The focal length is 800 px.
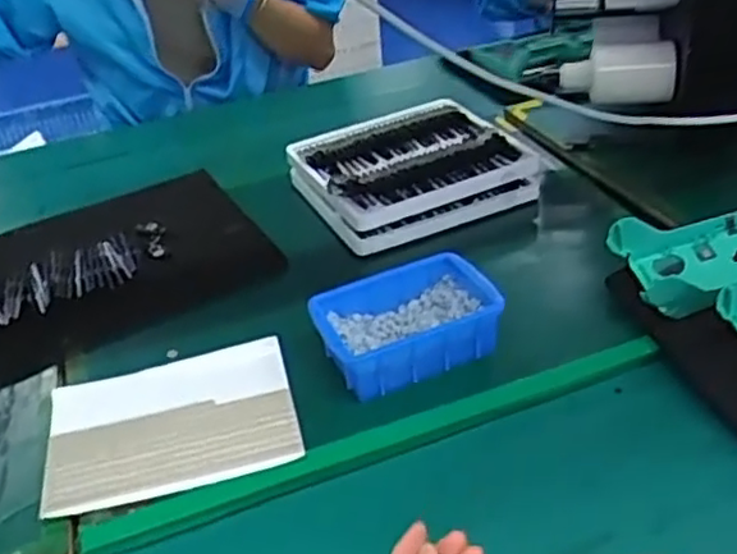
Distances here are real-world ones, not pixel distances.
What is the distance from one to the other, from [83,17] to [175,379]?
0.792 m

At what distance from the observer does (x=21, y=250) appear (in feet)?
2.814

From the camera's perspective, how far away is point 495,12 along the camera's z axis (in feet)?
4.877

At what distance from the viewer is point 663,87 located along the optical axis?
0.986m

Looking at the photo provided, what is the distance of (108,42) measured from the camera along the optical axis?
1.249 m

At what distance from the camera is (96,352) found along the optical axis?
2.419ft

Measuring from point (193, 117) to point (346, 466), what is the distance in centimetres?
82.1

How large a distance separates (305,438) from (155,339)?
0.195 meters

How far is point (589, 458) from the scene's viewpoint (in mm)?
628

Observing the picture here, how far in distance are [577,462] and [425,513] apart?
130 millimetres

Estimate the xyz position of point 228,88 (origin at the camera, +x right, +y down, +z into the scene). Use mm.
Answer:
(-229, -307, 1304)

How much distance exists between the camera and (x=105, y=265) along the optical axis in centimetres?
81.5

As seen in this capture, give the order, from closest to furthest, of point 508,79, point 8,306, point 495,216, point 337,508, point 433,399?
point 337,508, point 433,399, point 8,306, point 495,216, point 508,79

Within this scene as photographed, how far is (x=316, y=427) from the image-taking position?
0.639 metres

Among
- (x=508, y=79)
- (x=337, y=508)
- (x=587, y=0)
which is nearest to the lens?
(x=337, y=508)

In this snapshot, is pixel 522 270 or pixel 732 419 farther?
pixel 522 270

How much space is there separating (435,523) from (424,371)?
12.8cm

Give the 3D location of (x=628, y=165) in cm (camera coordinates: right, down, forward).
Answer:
(31.5, -13.5, 97.3)

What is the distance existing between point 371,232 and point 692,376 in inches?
13.00

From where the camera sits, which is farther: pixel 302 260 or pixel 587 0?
pixel 587 0

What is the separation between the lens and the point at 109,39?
124.9cm

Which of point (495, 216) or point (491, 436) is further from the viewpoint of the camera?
point (495, 216)

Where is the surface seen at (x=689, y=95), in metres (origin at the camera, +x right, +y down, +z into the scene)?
(0.382, -0.217, 0.959)
